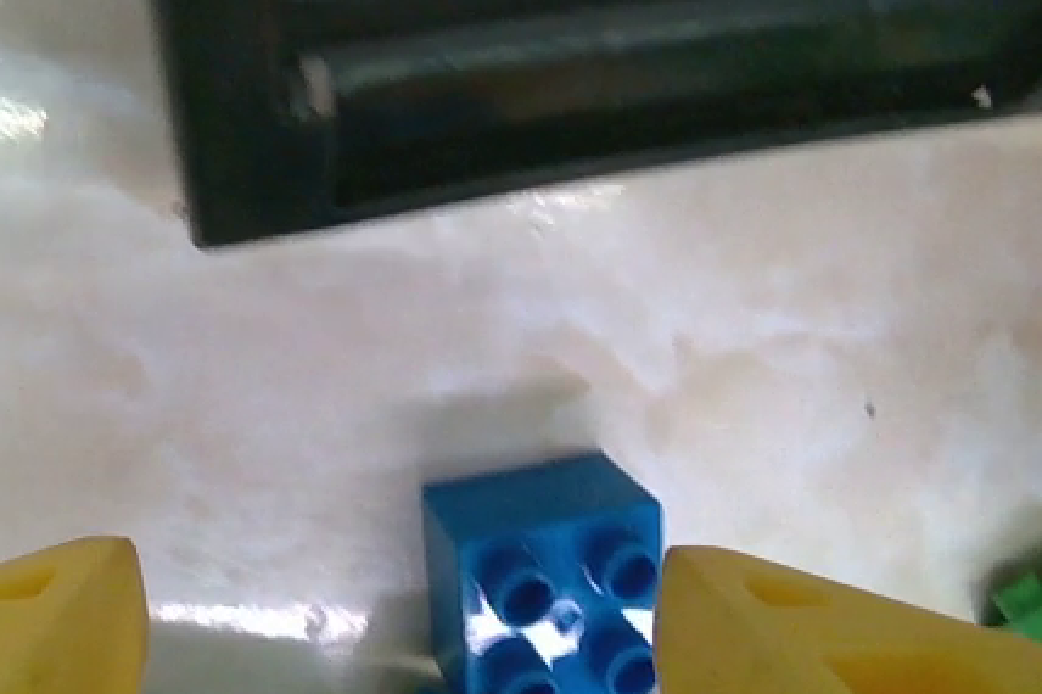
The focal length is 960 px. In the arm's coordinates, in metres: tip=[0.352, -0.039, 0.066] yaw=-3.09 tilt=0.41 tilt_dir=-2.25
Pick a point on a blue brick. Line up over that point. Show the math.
Blue brick: pixel (544, 588)
Going straight down, the gripper lands at: (301, 419)
Error right in the image ≈ 0.030 m
Error up in the image ≈ -0.020 m
Image right, in the arm's axes = (cos(yaw), sin(yaw)) = (cos(-3.09), sin(-3.09)) = (-0.999, -0.052)
Image up, in the arm's axes = (-sin(yaw), cos(yaw)) = (0.052, -0.999)
Move = error right × image right + error up × image up = 0.030 × (-0.999, -0.052) + (-0.020) × (0.052, -0.999) = (-0.031, 0.018) m
New position = tip + move = (0.352, -0.039) + (-0.031, 0.018) = (0.321, -0.021) m
Length of the move = √((-0.031)² + 0.018²) = 0.036 m
Lined up before the move (within 0.02 m)? 0.036 ≥ 0.02, so no
